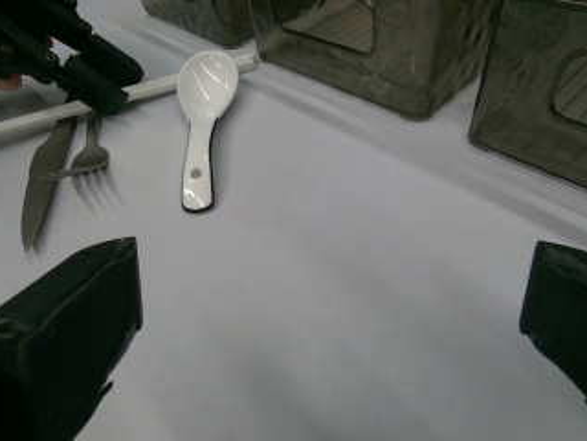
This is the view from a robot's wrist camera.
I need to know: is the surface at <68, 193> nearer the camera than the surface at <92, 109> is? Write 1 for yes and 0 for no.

1

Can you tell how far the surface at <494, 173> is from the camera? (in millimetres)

195

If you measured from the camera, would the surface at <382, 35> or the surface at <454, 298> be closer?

surface at <454, 298>

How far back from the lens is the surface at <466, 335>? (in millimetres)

145

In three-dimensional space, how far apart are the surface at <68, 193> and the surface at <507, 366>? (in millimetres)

235

